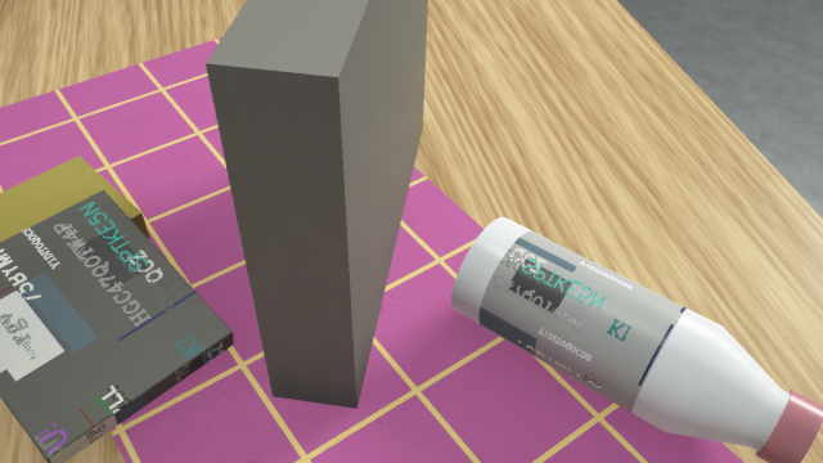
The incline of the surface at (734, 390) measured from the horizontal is 35 deg.
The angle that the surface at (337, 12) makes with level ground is 0 deg.
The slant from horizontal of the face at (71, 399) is 11 deg.
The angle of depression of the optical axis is 45 deg.
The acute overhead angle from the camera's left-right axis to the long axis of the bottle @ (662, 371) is 37 deg.
